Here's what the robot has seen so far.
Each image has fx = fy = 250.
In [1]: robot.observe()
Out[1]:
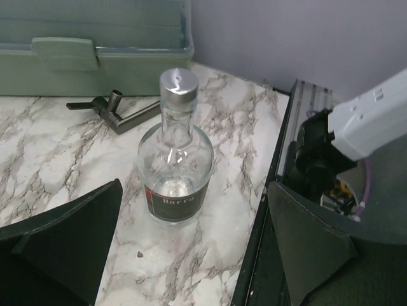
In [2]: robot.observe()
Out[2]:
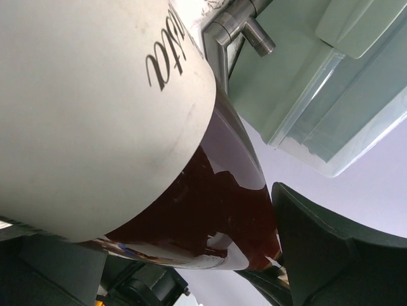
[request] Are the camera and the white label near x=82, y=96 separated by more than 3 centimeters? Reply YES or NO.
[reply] YES
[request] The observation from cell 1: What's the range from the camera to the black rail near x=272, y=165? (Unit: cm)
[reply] 47.3 centimeters
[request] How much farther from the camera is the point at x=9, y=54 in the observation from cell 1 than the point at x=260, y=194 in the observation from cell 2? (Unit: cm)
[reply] 29.0 centimeters
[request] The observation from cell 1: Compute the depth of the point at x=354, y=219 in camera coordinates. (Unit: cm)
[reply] 41.6 centimeters
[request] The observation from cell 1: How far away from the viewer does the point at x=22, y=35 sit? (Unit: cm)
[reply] 39.2 centimeters
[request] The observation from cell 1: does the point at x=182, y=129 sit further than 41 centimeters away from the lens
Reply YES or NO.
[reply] NO
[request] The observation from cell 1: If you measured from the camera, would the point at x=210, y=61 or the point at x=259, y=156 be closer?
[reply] the point at x=259, y=156
